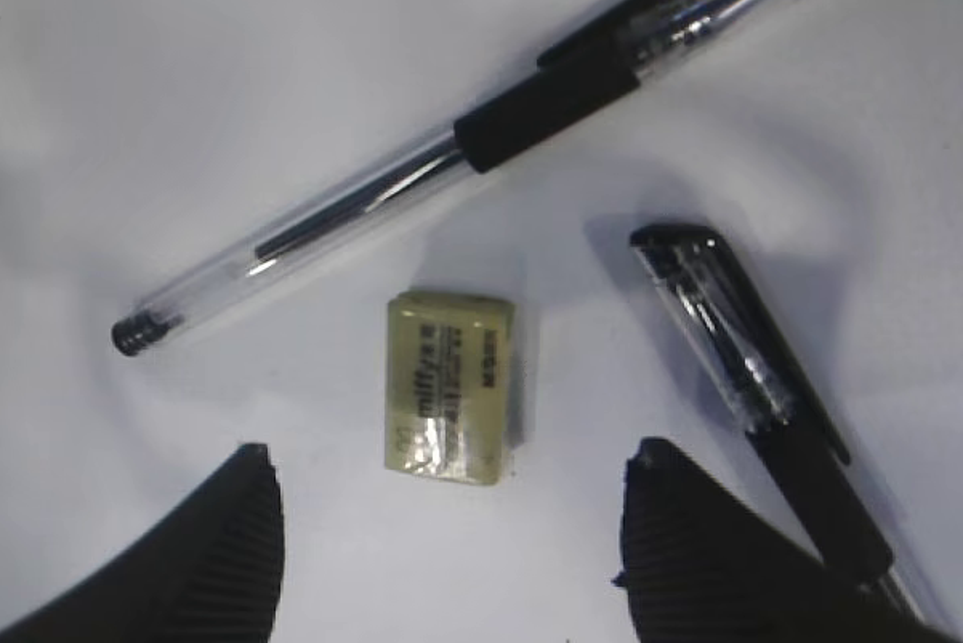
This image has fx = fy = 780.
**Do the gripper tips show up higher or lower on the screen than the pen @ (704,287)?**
Lower

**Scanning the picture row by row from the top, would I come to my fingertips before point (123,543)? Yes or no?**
Yes

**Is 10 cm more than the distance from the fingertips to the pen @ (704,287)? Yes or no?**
Yes

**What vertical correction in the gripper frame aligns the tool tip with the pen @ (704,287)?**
2.2 cm up

